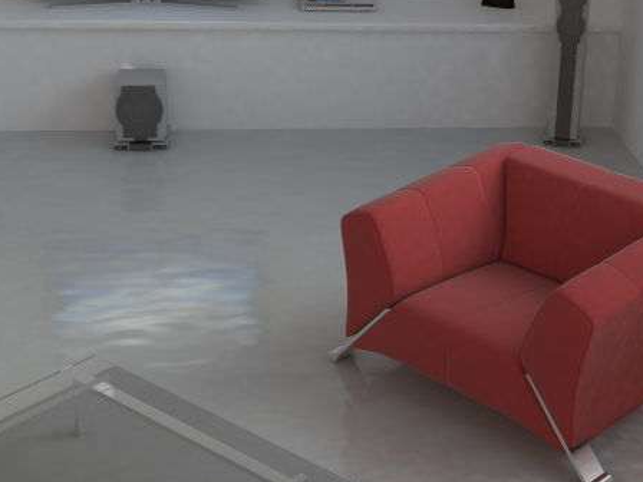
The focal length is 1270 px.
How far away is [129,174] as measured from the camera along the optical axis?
680cm

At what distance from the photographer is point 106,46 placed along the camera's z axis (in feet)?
23.7

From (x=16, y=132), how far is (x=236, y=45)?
1.32 m

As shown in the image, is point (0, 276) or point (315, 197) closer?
point (0, 276)

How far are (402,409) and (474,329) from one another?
472 millimetres

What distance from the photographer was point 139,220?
20.5ft

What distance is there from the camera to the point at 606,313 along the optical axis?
3998mm

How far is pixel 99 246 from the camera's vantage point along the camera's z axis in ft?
19.6

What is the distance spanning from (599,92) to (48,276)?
11.5 ft

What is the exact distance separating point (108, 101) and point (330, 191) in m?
1.56

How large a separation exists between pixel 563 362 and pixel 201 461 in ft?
3.83

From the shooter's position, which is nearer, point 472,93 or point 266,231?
point 266,231

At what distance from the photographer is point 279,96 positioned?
739cm

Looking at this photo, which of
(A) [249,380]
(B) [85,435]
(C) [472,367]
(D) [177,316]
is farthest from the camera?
(D) [177,316]

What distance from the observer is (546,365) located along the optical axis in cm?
413

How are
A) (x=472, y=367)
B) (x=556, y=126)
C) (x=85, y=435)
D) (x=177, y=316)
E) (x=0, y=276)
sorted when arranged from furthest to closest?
1. (x=556, y=126)
2. (x=0, y=276)
3. (x=177, y=316)
4. (x=472, y=367)
5. (x=85, y=435)

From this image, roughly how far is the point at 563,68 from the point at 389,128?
1.10m

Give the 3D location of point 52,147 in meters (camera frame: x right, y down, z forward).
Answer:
(-1.46, -0.52, 7.17)

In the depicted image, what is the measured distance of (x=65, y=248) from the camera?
19.5ft

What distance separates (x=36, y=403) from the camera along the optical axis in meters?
4.19

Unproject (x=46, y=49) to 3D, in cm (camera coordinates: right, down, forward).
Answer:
(-151, -107, 722)

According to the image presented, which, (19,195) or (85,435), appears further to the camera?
(19,195)

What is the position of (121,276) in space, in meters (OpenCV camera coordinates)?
(-0.86, 0.15, 5.70)
